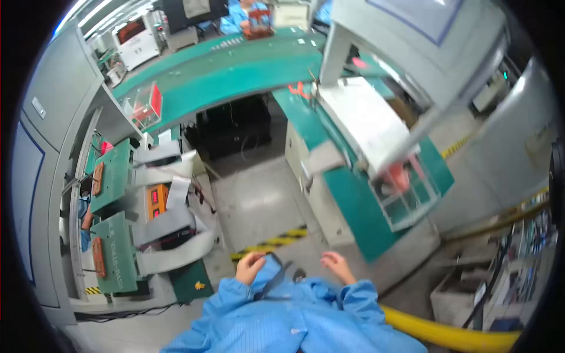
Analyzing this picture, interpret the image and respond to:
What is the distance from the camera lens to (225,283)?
36.4 centimetres

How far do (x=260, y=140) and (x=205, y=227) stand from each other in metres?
1.009

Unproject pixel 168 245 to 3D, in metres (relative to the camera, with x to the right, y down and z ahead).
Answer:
(-0.484, 0.249, 0.569)

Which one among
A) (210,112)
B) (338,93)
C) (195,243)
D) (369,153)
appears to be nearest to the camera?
(195,243)

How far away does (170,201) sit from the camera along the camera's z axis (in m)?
0.629

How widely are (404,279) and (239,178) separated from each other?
166.2 centimetres

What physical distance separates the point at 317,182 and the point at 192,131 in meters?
1.255

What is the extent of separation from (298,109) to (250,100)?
68.5cm

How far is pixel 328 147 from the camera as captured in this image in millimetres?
808

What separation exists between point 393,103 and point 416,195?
57.3cm

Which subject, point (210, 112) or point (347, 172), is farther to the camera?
point (210, 112)

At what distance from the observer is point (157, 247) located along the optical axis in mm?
545

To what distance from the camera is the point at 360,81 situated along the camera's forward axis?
0.969 metres

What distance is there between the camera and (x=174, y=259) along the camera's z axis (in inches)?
21.64

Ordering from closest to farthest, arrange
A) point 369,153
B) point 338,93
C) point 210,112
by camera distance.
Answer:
point 369,153 < point 338,93 < point 210,112

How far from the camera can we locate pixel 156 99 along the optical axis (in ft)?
2.490

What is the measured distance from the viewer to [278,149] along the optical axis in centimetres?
167.8

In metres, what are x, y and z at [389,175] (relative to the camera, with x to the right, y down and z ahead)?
(0.396, -0.033, 0.636)

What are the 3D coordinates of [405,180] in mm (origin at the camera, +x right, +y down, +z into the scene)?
(512, -12, 679)

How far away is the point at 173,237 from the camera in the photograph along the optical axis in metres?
0.583

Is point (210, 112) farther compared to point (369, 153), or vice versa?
point (210, 112)

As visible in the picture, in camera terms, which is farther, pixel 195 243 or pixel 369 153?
pixel 369 153

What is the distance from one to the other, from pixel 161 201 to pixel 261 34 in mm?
1509
